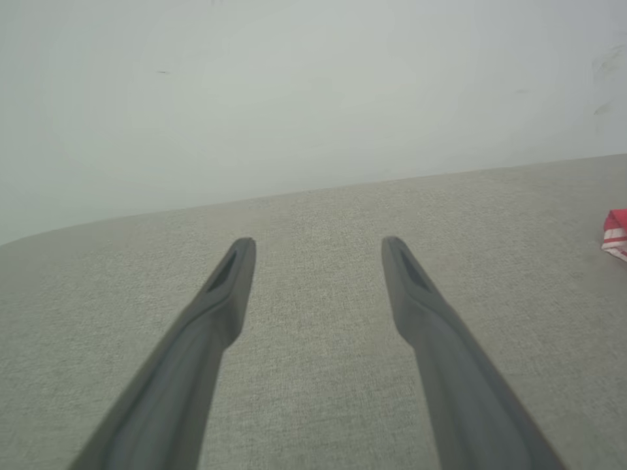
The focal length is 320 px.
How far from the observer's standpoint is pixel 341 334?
0.231 meters

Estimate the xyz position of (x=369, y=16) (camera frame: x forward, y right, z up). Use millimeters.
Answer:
(507, 94, 364)

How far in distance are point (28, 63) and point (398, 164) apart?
26.16 inches

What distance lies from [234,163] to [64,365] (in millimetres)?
449

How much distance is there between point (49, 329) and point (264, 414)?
0.206 m

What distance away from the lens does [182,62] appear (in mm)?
522

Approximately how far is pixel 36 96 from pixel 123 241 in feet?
1.217

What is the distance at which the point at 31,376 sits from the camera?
0.233 metres

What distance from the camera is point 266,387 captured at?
206 millimetres

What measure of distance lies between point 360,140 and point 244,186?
0.248 metres

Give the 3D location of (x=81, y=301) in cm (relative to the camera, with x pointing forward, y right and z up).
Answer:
(29.7, -21.0, -6.0)

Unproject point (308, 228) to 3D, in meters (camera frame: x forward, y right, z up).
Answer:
(0.354, -0.004, 0.007)

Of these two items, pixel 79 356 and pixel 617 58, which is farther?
pixel 617 58

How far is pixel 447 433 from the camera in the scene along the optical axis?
0.194 ft

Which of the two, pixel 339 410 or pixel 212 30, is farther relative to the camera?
pixel 212 30

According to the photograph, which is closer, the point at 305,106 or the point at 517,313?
the point at 517,313

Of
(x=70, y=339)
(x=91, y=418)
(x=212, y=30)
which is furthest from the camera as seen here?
(x=212, y=30)

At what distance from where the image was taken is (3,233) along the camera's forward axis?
66.6 cm

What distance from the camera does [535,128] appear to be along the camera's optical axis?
0.633 meters

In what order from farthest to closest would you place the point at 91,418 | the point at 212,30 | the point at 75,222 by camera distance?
the point at 75,222
the point at 212,30
the point at 91,418

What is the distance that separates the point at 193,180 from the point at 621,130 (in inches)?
36.91

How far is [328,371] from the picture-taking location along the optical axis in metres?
0.210

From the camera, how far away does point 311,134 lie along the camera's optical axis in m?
0.603
